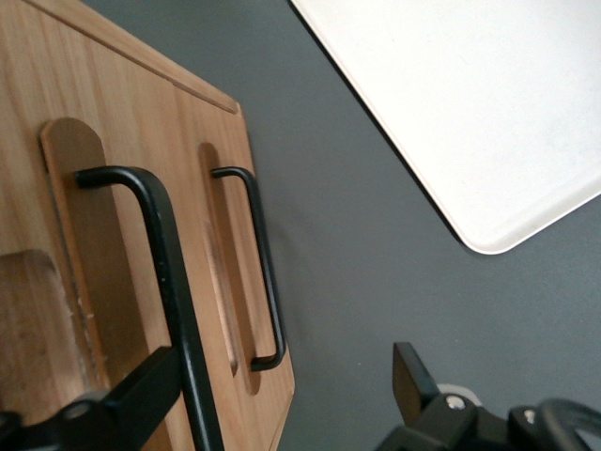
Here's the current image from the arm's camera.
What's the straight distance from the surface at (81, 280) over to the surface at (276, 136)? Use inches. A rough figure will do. 12
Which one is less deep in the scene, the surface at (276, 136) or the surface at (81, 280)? surface at (81, 280)
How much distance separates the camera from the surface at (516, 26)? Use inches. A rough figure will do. 14
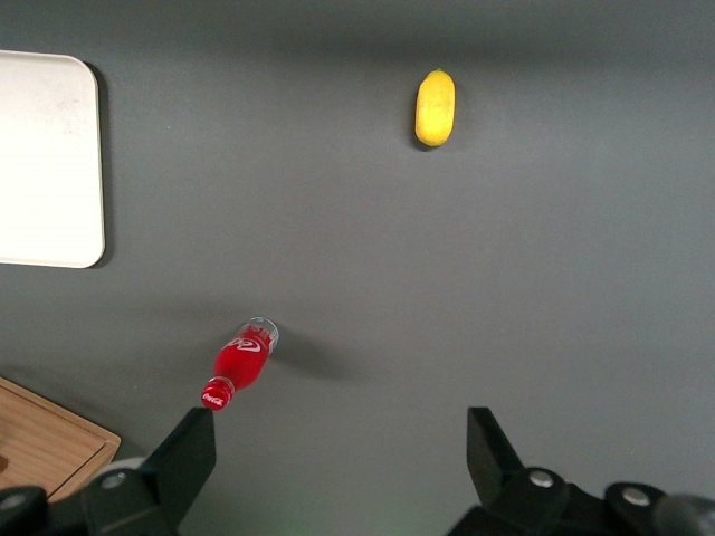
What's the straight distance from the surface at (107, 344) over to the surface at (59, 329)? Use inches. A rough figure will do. 3
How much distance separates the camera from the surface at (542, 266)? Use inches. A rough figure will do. 24
